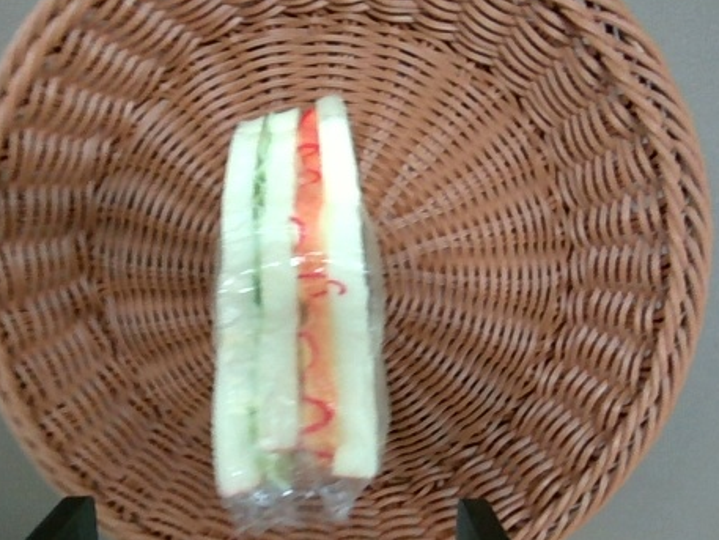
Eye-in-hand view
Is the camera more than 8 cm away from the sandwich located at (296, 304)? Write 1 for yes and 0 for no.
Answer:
1
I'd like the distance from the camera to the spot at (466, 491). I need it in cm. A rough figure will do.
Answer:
The spot at (466, 491) is at a depth of 28 cm.
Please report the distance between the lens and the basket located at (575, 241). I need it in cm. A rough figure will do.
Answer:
The basket located at (575, 241) appears at a camera distance of 27 cm.
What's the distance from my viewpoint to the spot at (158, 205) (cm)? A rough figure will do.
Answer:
Measured from the camera, the spot at (158, 205) is 27 cm away.
